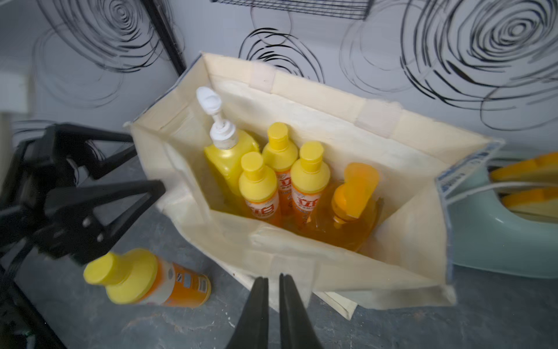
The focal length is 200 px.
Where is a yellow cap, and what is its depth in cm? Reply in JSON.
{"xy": [311, 149], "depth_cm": 23.5}
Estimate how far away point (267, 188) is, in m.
0.256
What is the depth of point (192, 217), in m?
0.205
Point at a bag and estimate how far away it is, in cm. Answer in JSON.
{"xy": [169, 146], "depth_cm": 25.9}
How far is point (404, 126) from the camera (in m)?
0.204
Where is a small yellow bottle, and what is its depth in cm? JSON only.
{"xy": [258, 179], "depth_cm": 24.5}
